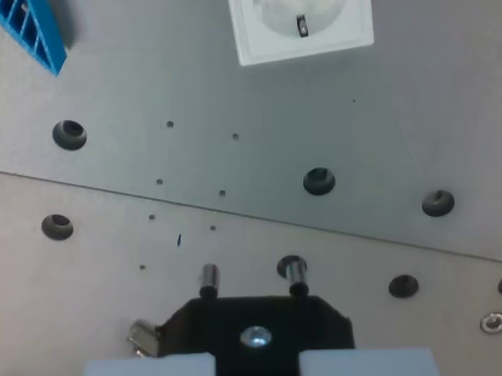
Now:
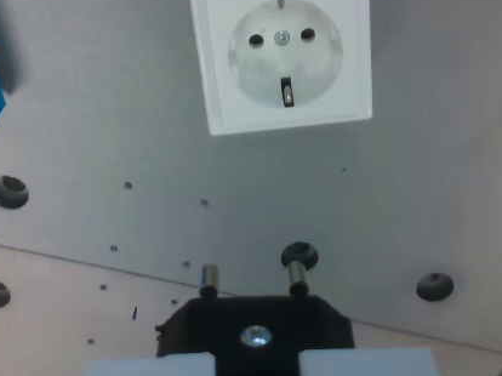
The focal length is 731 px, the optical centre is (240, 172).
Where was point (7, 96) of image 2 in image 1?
[68, 50]
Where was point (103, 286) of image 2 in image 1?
[152, 217]
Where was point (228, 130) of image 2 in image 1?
[254, 60]
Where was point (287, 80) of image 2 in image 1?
[302, 17]
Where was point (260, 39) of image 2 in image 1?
out of view
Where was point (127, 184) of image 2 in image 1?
[169, 124]
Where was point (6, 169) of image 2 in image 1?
[67, 114]
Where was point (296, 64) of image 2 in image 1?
[308, 4]
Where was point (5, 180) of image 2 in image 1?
[66, 124]
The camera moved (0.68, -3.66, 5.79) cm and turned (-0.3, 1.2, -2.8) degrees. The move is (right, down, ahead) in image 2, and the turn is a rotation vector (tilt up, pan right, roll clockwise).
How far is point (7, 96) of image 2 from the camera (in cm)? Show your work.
In image 1: (68, 50)
Lens distortion: small
Without the rotation = (68, 50) rotated by (0.3, -1.2, 2.8) degrees = (58, 37)
Shift in y = 37 - 96 = -59 px
Pixels from centre = 37 - 172 = -135 px
Depth = (focal length * move down - pixels from centre * move ahead) / shift = (731 * (-3.66) - (-135) * 5.79) / (-59) = (-2675.46 - (-781.65)) / (-59) = -1893.81 / (-59) = 32.1 cm
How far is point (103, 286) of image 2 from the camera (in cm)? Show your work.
In image 1: (152, 217)
Lens distortion: small
Without the rotation = (152, 217) rotated by (0.3, -1.2, 2.8) degrees = (134, 209)
Shift in y = 209 - 286 = -77 px
Pixels from centre = 209 - 172 = 37 px
Depth = (focal length * move down - pixels from centre * move ahead) / shift = (731 * (-3.66) - 37 * 5.79) / (-77) = (-2675.46 - 214.23) / (-77) = -2889.69 / (-77) = 37.5 cm
